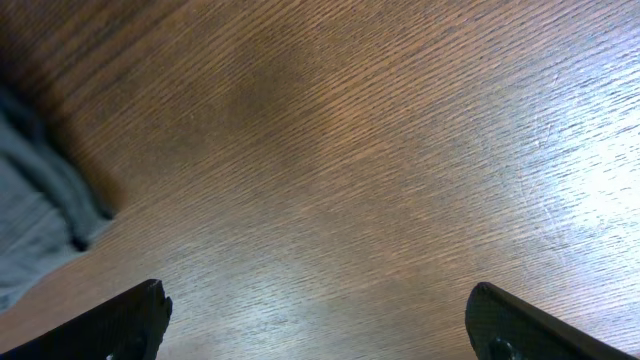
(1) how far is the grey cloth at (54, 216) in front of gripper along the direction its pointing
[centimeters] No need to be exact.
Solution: approximately 11 cm
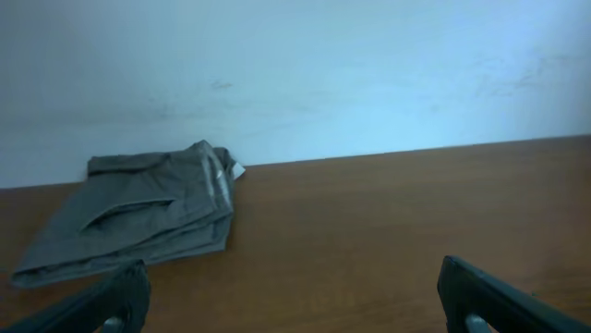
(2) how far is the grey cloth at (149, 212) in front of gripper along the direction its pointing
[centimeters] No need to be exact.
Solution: approximately 28 cm
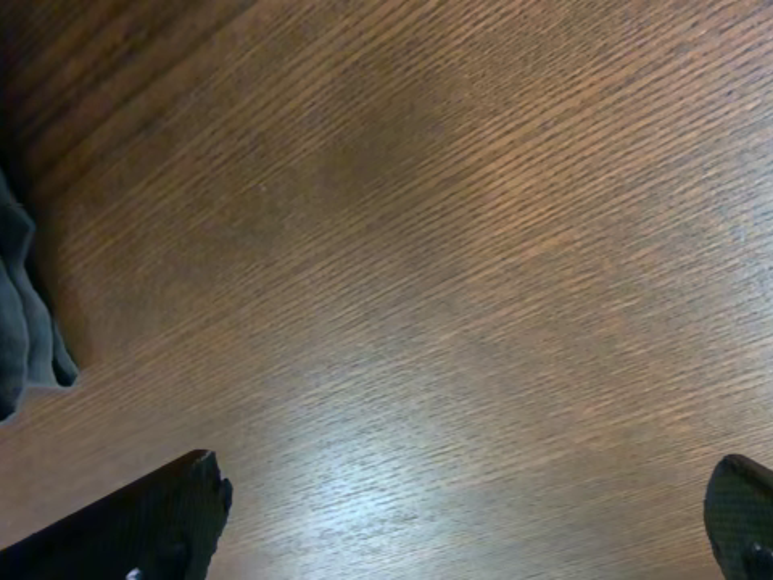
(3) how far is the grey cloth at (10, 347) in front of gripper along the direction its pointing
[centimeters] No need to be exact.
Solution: approximately 12 cm
